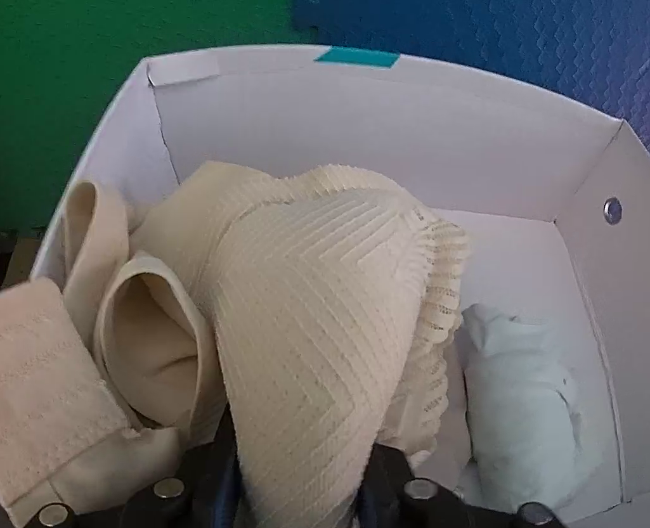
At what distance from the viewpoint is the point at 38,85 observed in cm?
32.7

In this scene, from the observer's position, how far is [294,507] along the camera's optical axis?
0.076 m

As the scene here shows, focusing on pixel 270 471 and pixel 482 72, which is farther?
pixel 482 72

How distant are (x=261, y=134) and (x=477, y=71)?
12.5 centimetres

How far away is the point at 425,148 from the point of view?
22.3 centimetres

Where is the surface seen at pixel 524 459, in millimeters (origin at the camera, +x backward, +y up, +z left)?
(-139, -82, -90)

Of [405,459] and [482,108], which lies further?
[482,108]

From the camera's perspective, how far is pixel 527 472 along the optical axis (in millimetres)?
136

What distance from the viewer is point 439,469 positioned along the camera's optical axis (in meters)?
0.159

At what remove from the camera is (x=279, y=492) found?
77 millimetres

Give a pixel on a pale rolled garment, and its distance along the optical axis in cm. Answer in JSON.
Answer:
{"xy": [520, 404], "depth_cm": 15.1}

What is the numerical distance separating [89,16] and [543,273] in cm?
46.3

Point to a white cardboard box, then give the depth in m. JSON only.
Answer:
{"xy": [583, 226], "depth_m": 0.244}

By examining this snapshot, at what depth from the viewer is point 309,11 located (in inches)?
12.51

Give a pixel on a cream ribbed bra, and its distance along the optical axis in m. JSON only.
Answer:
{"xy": [299, 329], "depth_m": 0.081}

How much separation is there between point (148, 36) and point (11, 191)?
35.0cm

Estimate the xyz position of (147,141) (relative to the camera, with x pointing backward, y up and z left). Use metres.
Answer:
(-0.176, 0.064, 0.088)

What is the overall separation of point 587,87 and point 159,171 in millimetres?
446

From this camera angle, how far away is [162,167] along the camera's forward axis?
0.655ft

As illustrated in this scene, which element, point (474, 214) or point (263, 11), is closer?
point (474, 214)
